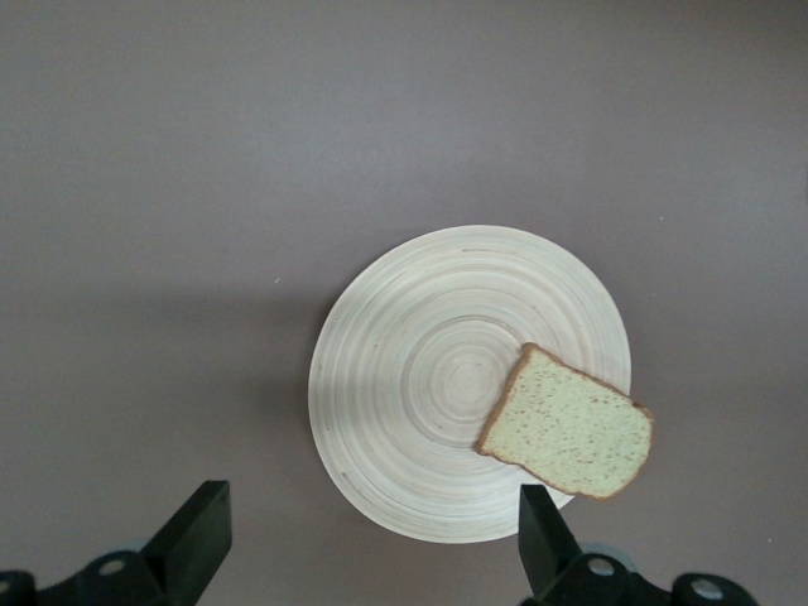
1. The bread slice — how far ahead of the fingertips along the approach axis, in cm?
28 cm.
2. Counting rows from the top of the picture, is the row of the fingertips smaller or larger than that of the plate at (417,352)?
Larger.
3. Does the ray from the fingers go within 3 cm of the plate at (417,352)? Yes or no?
Yes.
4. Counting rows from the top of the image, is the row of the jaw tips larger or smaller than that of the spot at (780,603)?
Smaller.
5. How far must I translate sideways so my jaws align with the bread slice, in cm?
15 cm right.
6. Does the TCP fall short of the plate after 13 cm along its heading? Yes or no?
Yes.
